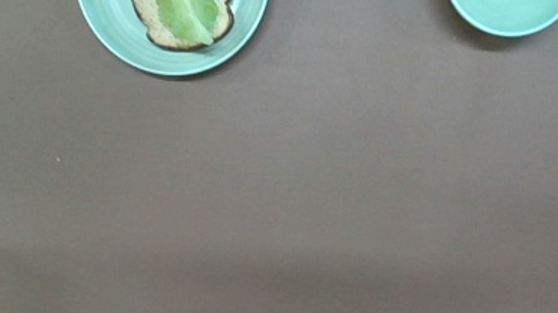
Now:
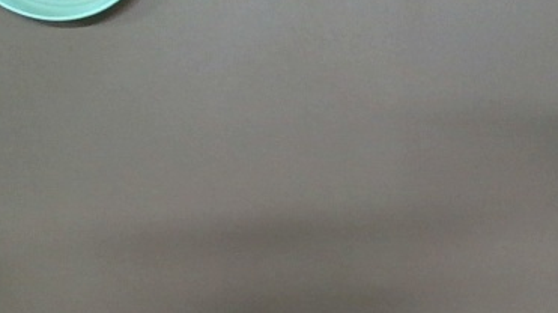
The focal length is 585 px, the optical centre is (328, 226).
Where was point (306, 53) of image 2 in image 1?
[375, 133]
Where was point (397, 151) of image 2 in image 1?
[445, 234]
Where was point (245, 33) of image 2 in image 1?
[324, 108]
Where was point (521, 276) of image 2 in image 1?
out of view
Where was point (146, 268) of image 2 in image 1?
[196, 305]
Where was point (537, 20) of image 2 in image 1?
out of view
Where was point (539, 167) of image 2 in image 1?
out of view
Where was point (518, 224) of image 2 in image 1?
out of view
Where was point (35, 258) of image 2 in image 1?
[97, 279]
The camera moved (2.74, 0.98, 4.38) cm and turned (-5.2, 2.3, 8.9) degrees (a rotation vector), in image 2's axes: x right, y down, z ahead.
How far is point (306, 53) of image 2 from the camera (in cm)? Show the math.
Same point in image 1: (375, 133)
Lens distortion: small
Without the rotation = (375, 133) rotated by (5.2, -2.3, -8.9) degrees = (333, 74)
Shift in x = 333 - 306 = 27 px
Pixels from centre = 333 - 328 = 5 px
Depth = (focal length · move right - pixels from centre · move ahead) / shift = (585 · 2.74 - 5 · 4.38) / 27 = (1602.9 - 21.9) / 27 = 1581 / 27 = 58.6 cm
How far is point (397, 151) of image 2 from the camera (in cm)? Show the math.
Same point in image 1: (445, 234)
Lens distortion: small
Without the rotation = (445, 234) rotated by (5.2, -2.3, -8.9) degrees = (417, 165)
Shift in x = 417 - 397 = 20 px
Pixels from centre = 417 - 328 = 89 px
Depth = (focal length · move right - pixels from centre · move ahead) / shift = (585 · 2.74 - 89 · 4.38) / 20 = (1602.9 - 389.82) / 20 = 1213.08 / 20 = 60.7 cm
